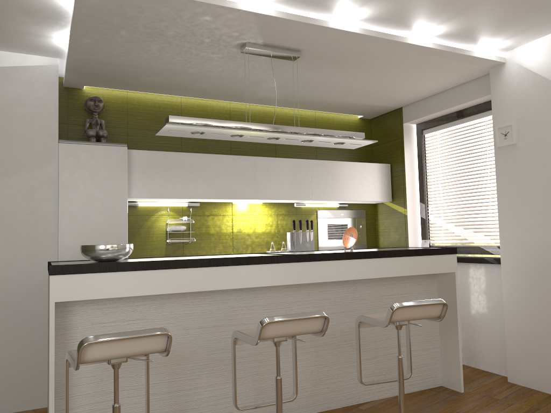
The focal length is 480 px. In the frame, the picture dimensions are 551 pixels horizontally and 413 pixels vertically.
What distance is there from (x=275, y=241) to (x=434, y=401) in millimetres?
2255

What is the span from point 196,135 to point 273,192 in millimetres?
1571

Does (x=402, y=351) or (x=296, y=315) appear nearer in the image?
(x=296, y=315)

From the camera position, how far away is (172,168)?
172 inches

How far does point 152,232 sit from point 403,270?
2.37 meters

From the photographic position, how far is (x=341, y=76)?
4.23 metres

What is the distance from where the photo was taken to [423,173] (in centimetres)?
525

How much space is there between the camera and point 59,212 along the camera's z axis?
380 centimetres

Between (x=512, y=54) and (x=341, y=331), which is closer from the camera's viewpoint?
(x=341, y=331)

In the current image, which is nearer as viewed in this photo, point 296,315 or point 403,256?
point 296,315

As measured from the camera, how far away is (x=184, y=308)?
3032mm

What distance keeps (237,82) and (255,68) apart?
0.39 metres

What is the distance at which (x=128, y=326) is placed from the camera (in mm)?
2876

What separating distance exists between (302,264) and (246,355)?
0.71 m

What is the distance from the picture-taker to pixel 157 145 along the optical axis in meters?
4.65

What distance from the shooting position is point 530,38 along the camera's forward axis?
12.3ft

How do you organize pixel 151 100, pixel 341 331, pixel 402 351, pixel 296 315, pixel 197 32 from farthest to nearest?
pixel 151 100 → pixel 402 351 → pixel 341 331 → pixel 197 32 → pixel 296 315

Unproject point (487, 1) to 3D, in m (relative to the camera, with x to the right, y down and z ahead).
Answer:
(1.39, -1.34, 3.13)

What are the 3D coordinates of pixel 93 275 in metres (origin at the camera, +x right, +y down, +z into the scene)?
(-1.00, 0.38, 2.62)

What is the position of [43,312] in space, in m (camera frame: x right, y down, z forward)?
(-1.80, 0.82, 3.70)

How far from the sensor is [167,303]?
299cm

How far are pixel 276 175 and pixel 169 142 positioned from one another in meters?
1.11

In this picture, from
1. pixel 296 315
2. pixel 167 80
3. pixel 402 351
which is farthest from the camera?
pixel 167 80
